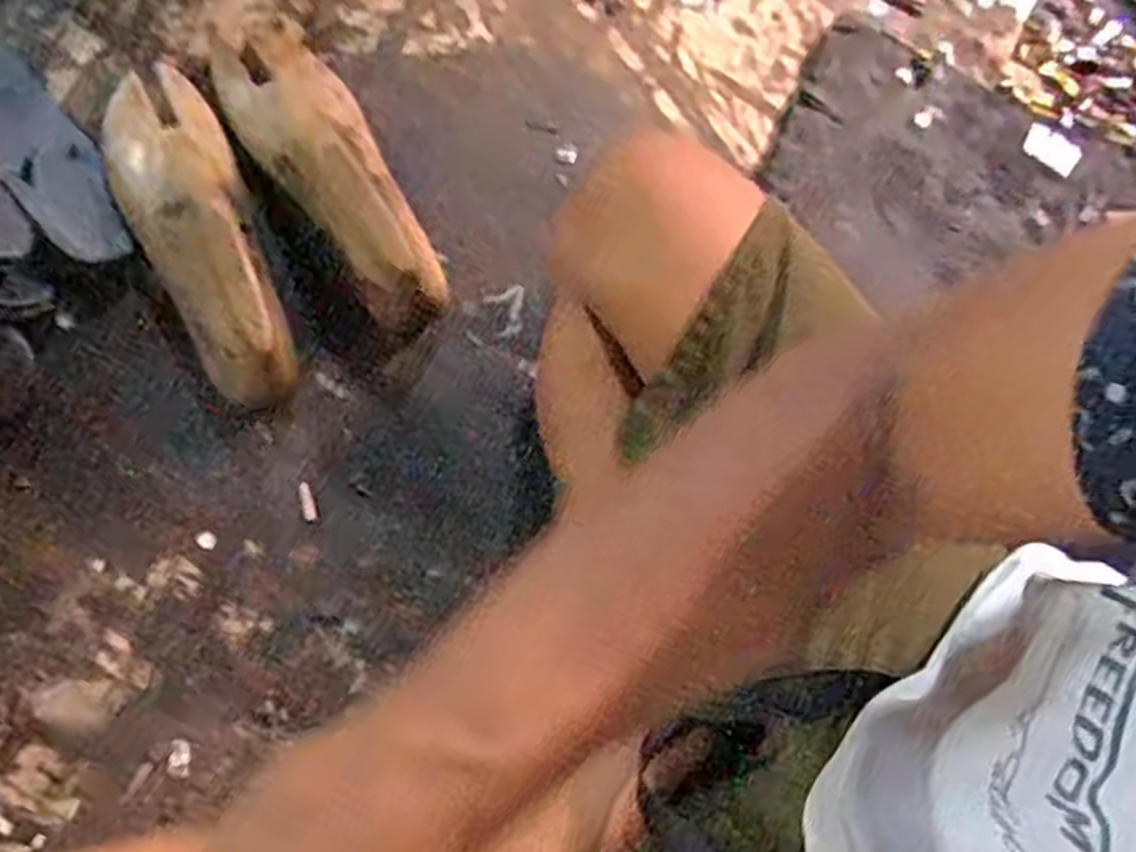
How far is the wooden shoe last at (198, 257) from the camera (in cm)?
63.7
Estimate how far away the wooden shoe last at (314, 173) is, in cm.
65.8
